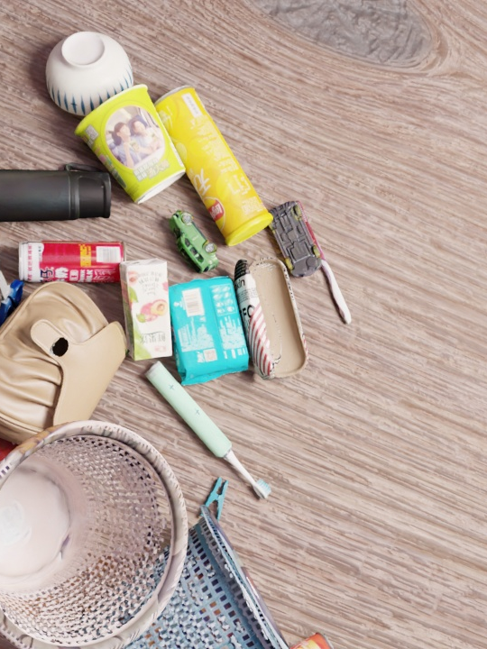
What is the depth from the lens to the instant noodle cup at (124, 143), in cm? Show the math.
Opposite edges: (105, 101), (166, 187)
True span across the view ≈ 13.8 cm
Span in the image = √((166 − 105)² + (187 − 101)²) = 105 px
Focal length ≈ 830 px
Depth = focal length × true span / span in the image = 830 × 13.8 / 105 = 109.1 cm
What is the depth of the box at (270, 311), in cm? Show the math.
Opposite edges: (257, 260), (284, 377)
True span across the view ≈ 15.7 cm
Span in the image = √((284 − 257)² + (377 − 260)²) = 120 px
Depth = focal length × true span / span in the image = 830 × 15.7 / 120 = 108.6 cm
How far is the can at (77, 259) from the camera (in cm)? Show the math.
Opposite edges: (18, 258), (124, 260)
True span across the view ≈ 13.4 cm
Span in the image = √((124 − 18)² + (260 − 258)²) = 106 px
Depth = focal length × true span / span in the image = 830 × 13.4 / 106 = 104.9 cm
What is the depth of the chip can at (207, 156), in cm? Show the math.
Opposite edges: (170, 90), (253, 235)
True span across the view ≈ 22.4 cm
Span in the image = √((253 − 170)² + (235 − 90)²) = 167 px
Depth = focal length × true span / span in the image = 830 × 22.4 / 167 = 111.3 cm
